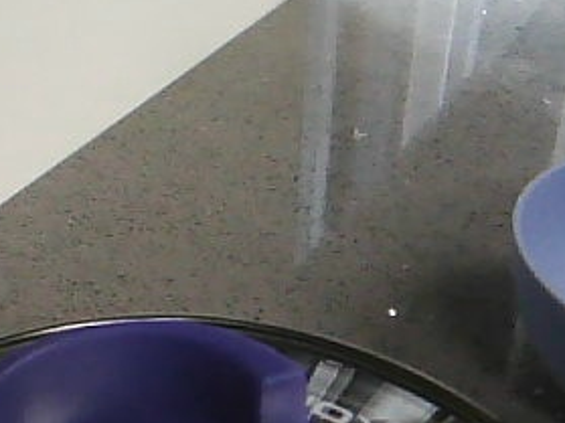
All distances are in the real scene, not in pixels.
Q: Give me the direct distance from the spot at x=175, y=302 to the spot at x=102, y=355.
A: about 30.4cm
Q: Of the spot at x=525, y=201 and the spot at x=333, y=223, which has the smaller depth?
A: the spot at x=525, y=201
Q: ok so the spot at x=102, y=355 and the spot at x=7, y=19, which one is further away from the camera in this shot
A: the spot at x=7, y=19
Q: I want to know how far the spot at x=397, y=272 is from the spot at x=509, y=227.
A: about 6.9cm
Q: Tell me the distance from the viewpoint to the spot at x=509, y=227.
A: about 51.2cm
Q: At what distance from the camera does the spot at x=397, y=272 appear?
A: about 47.9cm
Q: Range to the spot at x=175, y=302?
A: about 45.2cm
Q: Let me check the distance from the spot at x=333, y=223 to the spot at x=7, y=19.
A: about 19.1cm
